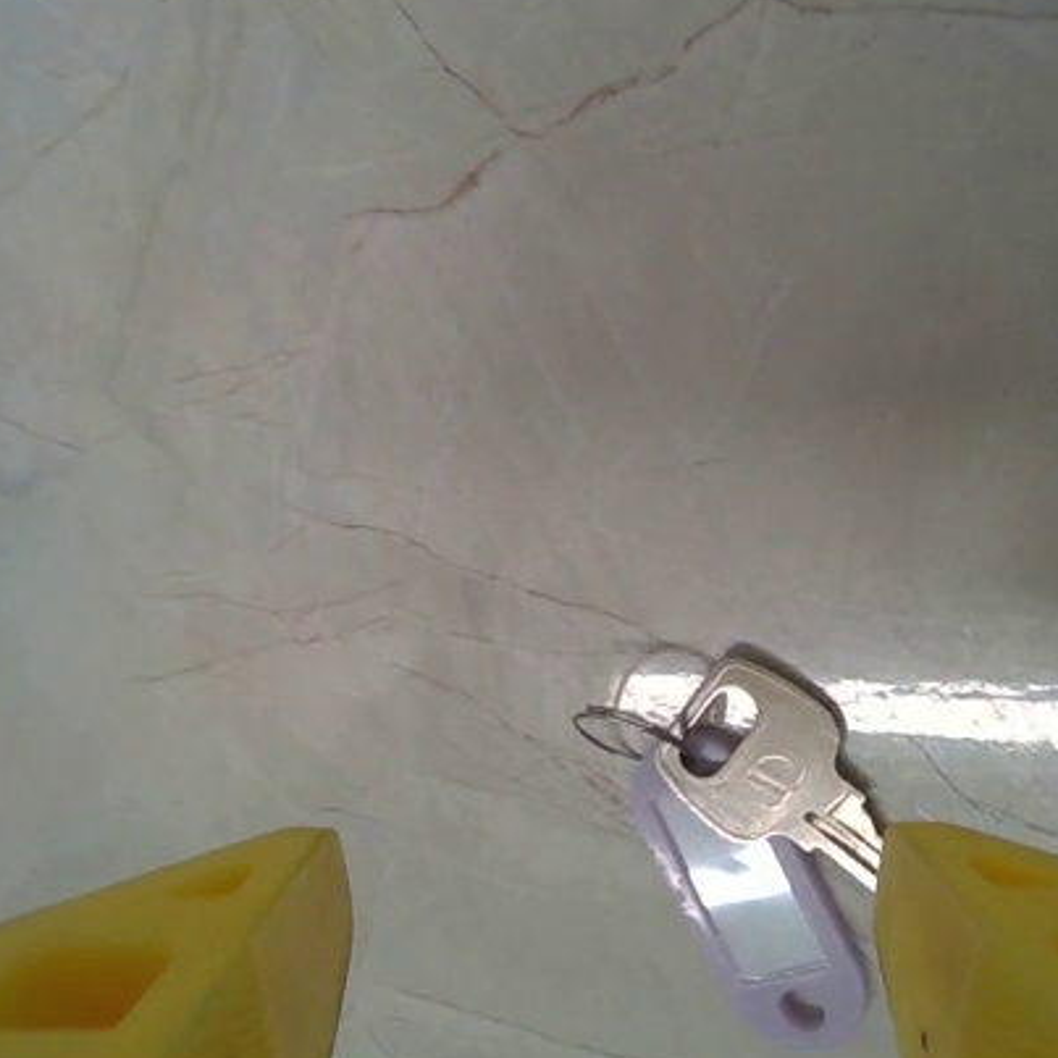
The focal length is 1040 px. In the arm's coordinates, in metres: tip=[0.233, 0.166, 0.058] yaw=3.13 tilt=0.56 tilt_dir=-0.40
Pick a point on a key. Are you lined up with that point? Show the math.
Key: at (781, 786)
Spot straight below the gripper: (799, 670)
Gap right in the picture: about -0.002 m
Gap up in the picture: about -0.016 m
Picture right, in the arm's axes = (cos(yaw), sin(yaw)) = (cos(3.13), sin(3.13)) = (-1.000, 0.012)
Picture up, in the arm's axes = (-sin(yaw), cos(yaw)) = (-0.012, -1.000)
Move = gap right * picture right + gap up * picture up = -0.002 * (-1.000, 0.012) + (-0.016) * (-0.012, -1.000) = (0.002, 0.016) m
New position = tip + move = (0.233, 0.166) + (0.002, 0.016) = (0.235, 0.182) m
Length of the move = sqrt(0.002^2 + 0.016^2) = 0.016 m
Lined up (within 0.02 m)? 0.016 < 0.02, so yes
